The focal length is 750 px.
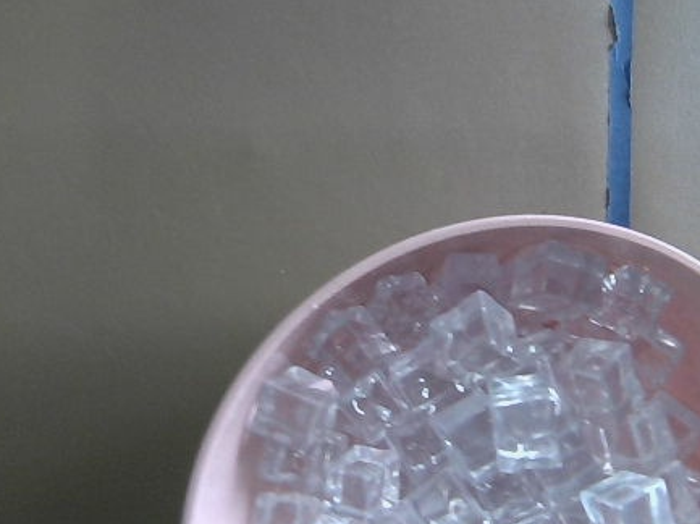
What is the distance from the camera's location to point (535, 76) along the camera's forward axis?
31.3cm

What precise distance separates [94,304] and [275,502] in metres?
0.110

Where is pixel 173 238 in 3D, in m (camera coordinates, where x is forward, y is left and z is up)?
(0.310, 0.072, 0.010)

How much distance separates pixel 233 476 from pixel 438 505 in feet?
0.240

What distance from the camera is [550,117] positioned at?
315mm

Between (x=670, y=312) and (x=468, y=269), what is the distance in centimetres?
7.3

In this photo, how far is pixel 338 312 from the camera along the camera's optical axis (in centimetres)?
27.0

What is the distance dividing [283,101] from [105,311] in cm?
11.3

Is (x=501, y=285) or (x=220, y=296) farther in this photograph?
(x=220, y=296)

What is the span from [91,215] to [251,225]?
65mm

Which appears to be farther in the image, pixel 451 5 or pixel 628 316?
pixel 451 5

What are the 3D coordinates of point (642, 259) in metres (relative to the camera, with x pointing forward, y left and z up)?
(0.236, -0.093, 0.001)

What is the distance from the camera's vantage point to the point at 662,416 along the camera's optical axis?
0.873 feet

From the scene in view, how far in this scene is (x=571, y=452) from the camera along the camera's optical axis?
262 millimetres

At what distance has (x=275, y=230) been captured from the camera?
0.312m

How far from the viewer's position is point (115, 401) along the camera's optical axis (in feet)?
1.031

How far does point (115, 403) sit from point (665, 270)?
0.219 metres

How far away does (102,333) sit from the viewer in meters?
0.311

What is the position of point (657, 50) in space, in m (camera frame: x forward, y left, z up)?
(0.315, -0.132, 0.091)

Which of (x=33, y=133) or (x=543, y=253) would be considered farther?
(x=33, y=133)

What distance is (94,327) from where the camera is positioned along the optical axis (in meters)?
0.311
